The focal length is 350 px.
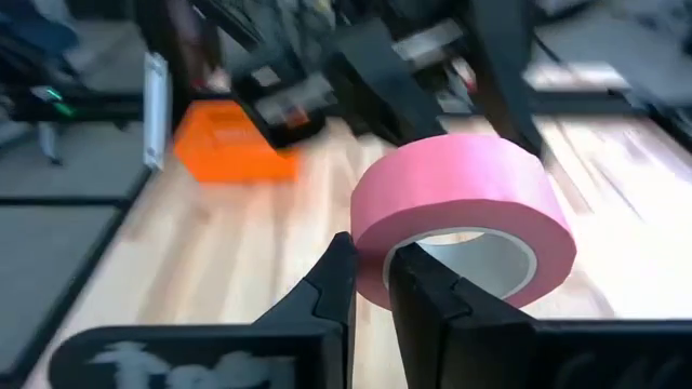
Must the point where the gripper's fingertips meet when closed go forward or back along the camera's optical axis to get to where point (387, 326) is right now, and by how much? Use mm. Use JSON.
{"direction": "forward", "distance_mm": 199}

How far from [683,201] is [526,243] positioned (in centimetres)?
47.5

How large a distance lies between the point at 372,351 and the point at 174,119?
42.6 centimetres

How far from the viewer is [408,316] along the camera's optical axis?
0.268 feet

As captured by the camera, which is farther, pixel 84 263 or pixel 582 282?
pixel 84 263

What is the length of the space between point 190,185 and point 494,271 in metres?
0.415

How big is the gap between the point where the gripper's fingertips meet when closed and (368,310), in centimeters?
22.8

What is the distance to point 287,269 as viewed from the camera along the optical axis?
1.159 feet

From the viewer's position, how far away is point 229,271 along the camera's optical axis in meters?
0.352

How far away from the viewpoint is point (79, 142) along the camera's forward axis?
7.007 feet

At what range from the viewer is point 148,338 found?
35mm

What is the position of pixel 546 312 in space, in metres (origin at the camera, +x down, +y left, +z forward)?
(0.107, -0.183, 0.315)

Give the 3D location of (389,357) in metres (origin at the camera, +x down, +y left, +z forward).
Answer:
(0.135, -0.038, 0.289)

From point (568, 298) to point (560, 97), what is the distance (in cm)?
37.7

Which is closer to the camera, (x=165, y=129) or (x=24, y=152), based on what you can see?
(x=165, y=129)

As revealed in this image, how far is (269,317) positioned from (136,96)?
2.129ft

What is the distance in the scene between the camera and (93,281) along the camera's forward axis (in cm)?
34.6

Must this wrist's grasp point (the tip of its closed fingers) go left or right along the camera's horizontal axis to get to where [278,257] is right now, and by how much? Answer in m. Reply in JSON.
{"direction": "left", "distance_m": 0.078}

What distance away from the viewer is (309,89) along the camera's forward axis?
0.183m

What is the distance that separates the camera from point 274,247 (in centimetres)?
37.3

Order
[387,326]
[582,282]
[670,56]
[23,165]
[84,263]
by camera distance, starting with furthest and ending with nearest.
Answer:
[670,56] → [23,165] → [84,263] → [582,282] → [387,326]

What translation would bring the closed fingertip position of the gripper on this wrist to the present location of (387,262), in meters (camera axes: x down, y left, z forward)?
(0.000, -0.002, -0.011)

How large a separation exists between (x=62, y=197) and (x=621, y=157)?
7.325ft

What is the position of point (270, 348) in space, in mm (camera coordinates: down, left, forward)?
(16, 7, 35)

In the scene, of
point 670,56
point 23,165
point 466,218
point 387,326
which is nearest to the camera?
point 466,218

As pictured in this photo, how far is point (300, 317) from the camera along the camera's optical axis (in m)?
0.060
